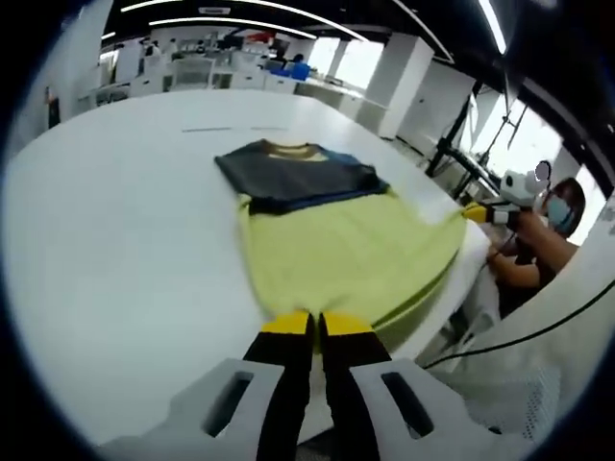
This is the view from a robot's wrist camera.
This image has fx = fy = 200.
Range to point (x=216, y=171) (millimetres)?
299mm
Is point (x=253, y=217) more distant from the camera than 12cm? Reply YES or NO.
YES
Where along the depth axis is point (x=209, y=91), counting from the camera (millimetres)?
690mm
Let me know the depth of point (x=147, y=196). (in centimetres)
21.6cm
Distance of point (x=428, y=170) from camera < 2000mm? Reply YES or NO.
YES
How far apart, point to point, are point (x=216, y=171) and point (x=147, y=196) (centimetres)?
12.4cm
